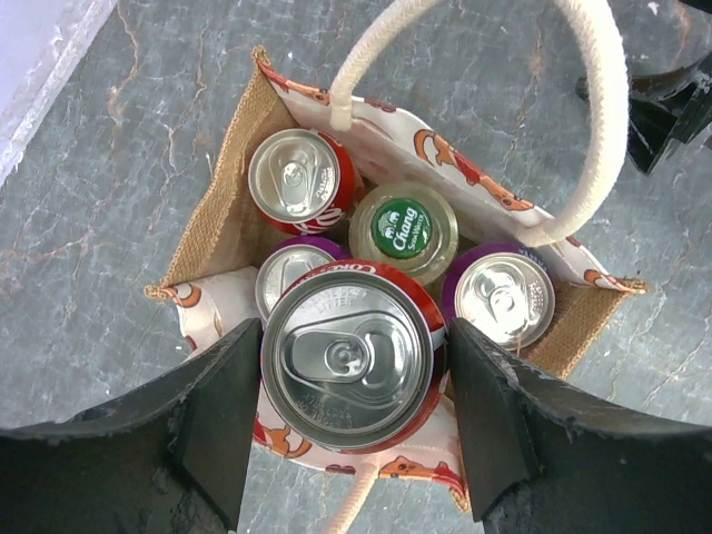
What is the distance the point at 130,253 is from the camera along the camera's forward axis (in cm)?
38.0

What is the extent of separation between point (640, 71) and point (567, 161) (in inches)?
3.42

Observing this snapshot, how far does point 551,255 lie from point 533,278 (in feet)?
0.05

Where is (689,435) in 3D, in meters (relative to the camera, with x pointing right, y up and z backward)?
(0.033, -0.017, -0.043)

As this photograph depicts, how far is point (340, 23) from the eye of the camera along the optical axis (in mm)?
357

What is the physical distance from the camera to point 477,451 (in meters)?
0.11

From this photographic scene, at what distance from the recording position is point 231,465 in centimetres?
10.5

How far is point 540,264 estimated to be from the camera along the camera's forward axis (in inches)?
9.36

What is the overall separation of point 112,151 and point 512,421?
40.9 centimetres

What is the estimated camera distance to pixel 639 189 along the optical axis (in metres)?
0.34

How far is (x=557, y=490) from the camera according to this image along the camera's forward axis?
0.07m

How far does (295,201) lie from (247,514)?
28.8cm

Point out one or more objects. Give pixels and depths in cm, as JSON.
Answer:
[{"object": "green-capped bottle", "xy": [403, 228], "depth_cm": 18.9}, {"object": "red can", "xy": [296, 177], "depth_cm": 24.7}, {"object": "bag", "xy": [226, 227], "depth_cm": 24.6}]

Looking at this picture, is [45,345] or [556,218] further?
[45,345]

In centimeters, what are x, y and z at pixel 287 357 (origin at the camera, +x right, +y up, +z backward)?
(-2.3, -2.8, -13.3)

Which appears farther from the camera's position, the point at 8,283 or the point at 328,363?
the point at 8,283

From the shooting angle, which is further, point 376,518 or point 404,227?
point 376,518

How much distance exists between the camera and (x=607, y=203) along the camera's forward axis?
0.34 meters
